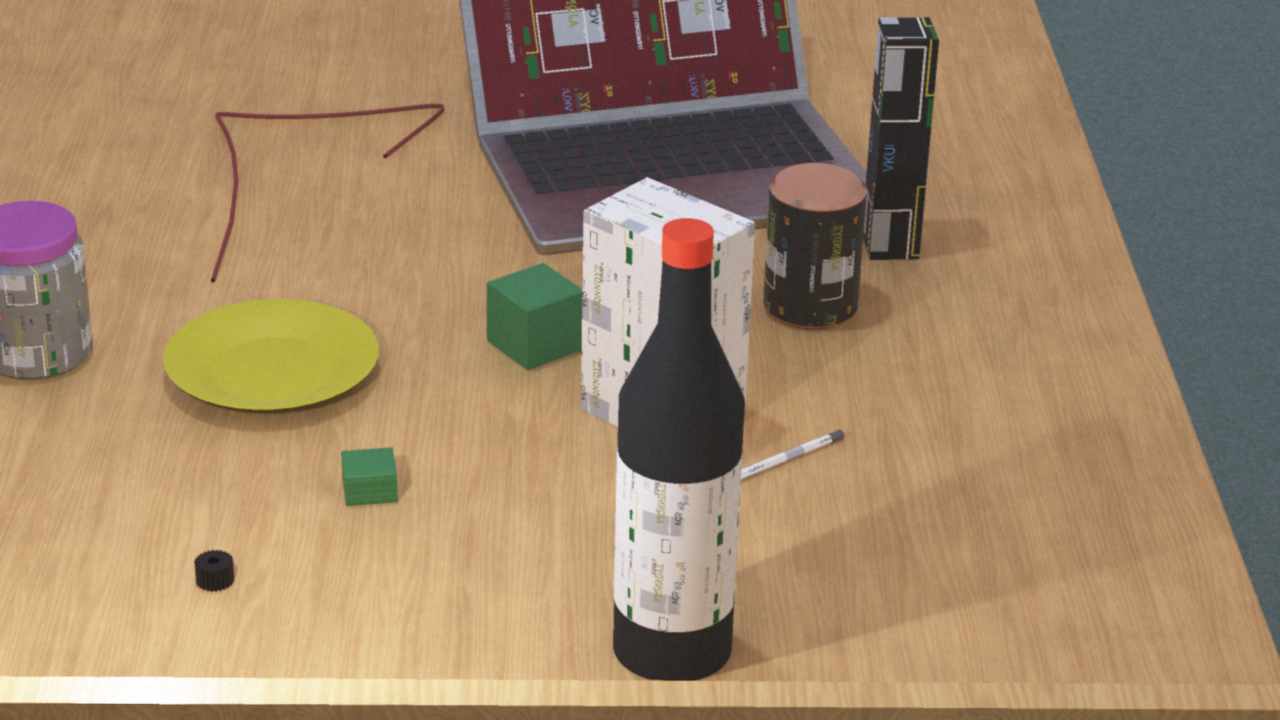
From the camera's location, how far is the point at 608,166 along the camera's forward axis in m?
2.190

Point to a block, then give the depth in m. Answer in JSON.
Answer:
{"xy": [534, 315], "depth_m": 1.908}

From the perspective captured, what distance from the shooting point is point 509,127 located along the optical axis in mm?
2244

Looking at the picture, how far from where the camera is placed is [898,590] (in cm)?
170.6

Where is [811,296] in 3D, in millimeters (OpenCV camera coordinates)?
(131, -48, 1972)

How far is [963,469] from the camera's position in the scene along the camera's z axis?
183.1 cm

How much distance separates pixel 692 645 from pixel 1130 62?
2.812 m

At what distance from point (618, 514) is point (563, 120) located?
2.430 ft

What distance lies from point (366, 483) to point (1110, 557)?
0.506 meters

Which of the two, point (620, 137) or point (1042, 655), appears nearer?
point (1042, 655)

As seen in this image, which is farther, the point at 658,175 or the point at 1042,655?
the point at 658,175

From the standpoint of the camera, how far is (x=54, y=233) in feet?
6.115

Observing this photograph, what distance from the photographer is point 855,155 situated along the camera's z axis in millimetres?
2247

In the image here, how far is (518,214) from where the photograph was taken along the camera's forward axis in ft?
6.982

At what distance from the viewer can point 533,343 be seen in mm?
1920

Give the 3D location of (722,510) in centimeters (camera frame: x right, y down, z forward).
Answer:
(5.0, 9.1, 156.2)

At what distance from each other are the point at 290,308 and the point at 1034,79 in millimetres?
788

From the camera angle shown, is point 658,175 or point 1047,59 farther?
point 1047,59
